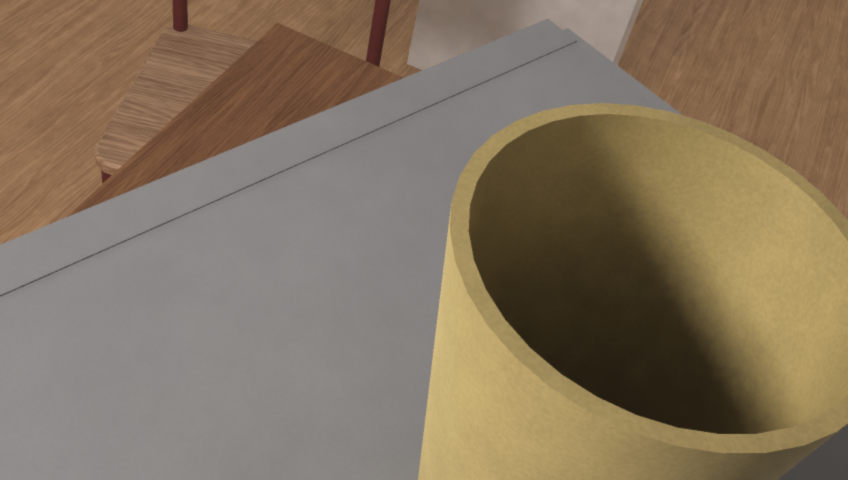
Is the surface at (654,342) nearer than 100 millimeters to the camera or not? -> No.
Distance from camera: which is greater, the surface at (245,199) or the surface at (61,111)? -> It would be the surface at (61,111).
Of the two, the surface at (37,212) and the surface at (798,370), which is closest to the camera? -> That's the surface at (798,370).
What's the distance to the surface at (334,295) from the camera position? A rough figure will do. -> About 272 millimeters from the camera.
Estimate the distance that separates the surface at (204,34) and the surface at (798,370). A rough figure will do. -> Approximately 1855 millimeters.
